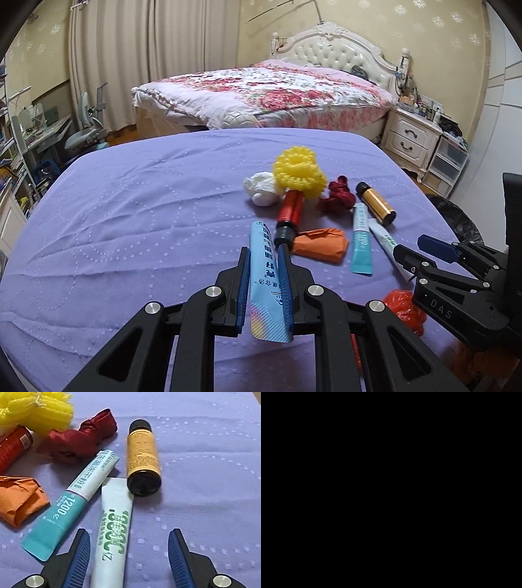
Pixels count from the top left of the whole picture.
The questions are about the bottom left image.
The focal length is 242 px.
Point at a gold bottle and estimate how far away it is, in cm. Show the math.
Position in the image: (142, 458)
Opposite edges: (126, 458), (158, 457)
Span in the image = √((158 − 126)² + (458 − 457)²) = 32 px
Actual span ≈ 2.2 cm
Depth = focal length × actual span / span in the image = 242 × 2.2 / 32 = 16.6 cm
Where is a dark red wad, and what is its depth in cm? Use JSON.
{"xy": [82, 439], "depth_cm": 17.5}
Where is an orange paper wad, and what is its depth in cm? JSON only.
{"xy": [13, 499], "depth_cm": 15.0}
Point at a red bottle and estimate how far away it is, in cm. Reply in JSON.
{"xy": [2, 458], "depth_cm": 17.8}
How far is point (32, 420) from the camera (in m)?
0.185
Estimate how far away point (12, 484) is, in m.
0.159
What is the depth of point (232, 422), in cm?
23.2
